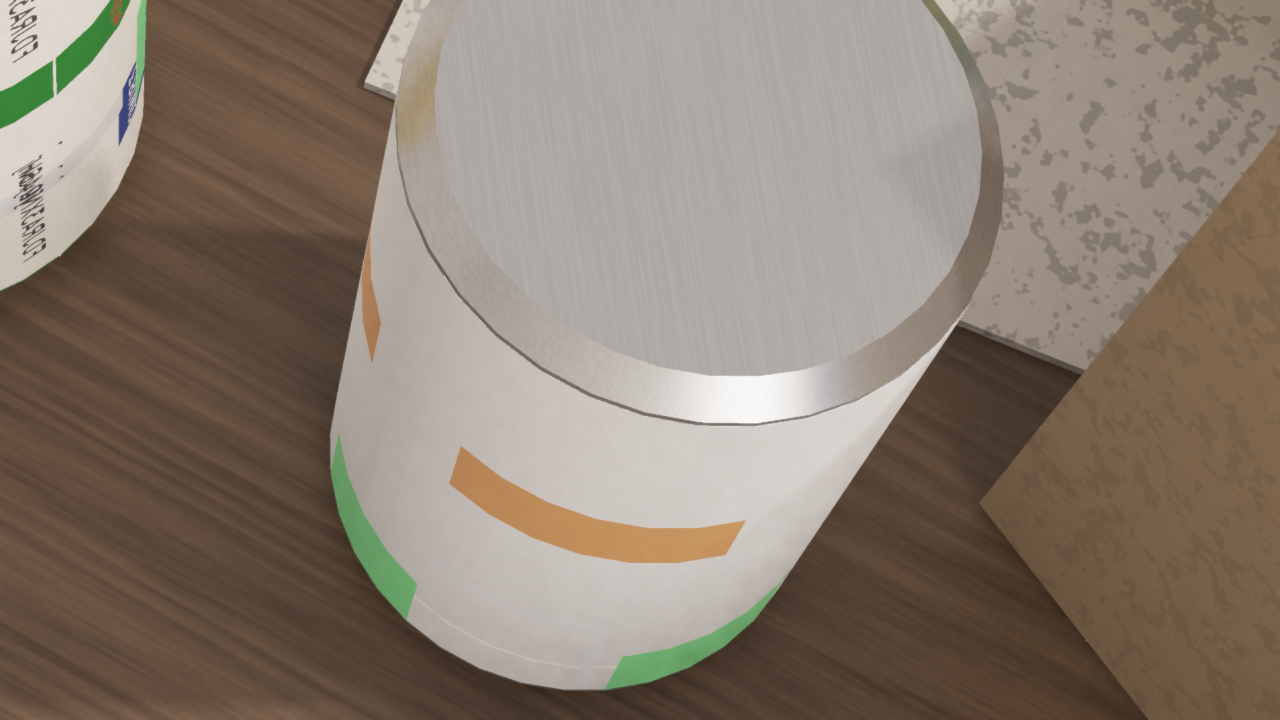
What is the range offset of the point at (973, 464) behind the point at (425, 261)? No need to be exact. The point at (973, 464) is farther by 12 cm.
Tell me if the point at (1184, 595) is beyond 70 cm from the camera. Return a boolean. False
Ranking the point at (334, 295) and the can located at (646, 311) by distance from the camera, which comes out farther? Probably the point at (334, 295).
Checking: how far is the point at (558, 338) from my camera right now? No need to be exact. I'd say 31 cm.
